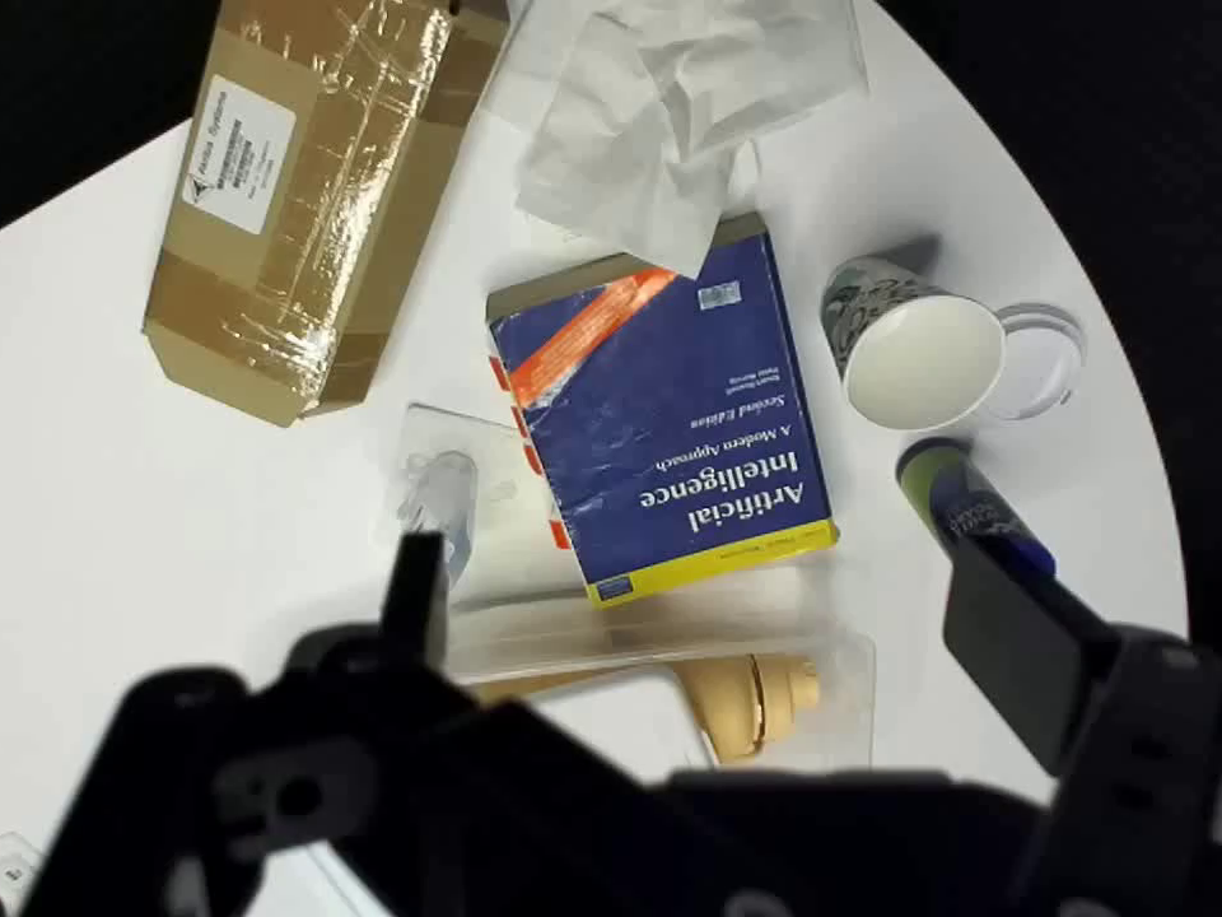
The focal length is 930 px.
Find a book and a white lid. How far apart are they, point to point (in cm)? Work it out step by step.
Book: at (648, 364), depth ~ 61.0 cm
White lid: at (1045, 345), depth ~ 63.0 cm
Gap in the image plane ~ 27.1 cm
Depth gap = 63.0 - 61.0 = 2.0 cm
Distance = sqrt(gap in the image plane**2 + depth gap**2) = sqrt(27.1**2 + 2.0**2) = 27.2 cm
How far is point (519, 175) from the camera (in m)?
0.589
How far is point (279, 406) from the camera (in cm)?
61.2
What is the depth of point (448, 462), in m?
0.696
